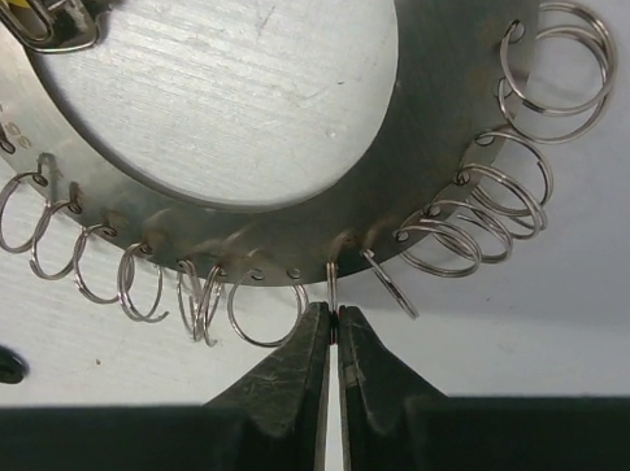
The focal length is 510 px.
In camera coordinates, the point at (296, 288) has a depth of 15.6 cm.
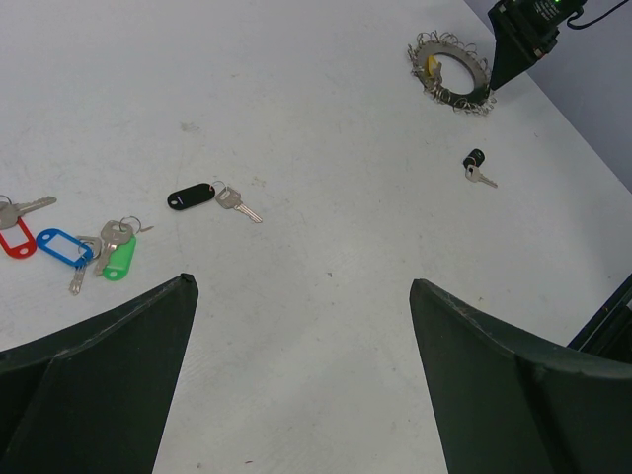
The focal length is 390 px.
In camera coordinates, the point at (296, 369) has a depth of 35.6 cm.
